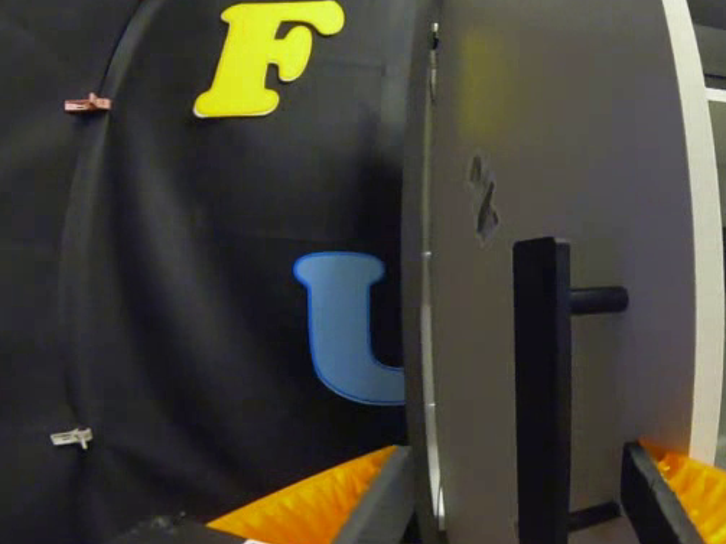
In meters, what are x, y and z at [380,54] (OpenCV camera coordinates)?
(0.006, -0.473, 0.810)

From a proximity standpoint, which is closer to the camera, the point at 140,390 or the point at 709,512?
the point at 709,512

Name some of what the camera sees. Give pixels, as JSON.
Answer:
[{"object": "straight black bar handle", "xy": [543, 400]}]

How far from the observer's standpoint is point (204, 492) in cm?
76.5

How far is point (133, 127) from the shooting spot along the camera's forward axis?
746 millimetres

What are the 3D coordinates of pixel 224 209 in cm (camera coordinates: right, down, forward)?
(-24.7, -11.3, 77.7)

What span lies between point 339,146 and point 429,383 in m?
0.573

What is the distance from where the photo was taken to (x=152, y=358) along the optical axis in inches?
29.77

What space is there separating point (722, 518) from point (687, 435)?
46 millimetres

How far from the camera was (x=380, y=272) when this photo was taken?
2.641ft

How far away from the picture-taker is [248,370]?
0.782 m

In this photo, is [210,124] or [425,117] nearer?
[425,117]

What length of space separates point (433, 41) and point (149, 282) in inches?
25.18

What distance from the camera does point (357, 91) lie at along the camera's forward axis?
0.804 metres

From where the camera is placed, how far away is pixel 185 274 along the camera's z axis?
76.6 centimetres

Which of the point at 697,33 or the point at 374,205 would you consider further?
the point at 374,205

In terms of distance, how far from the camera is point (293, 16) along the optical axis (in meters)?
0.791

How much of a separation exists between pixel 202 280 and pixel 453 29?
2.012 ft
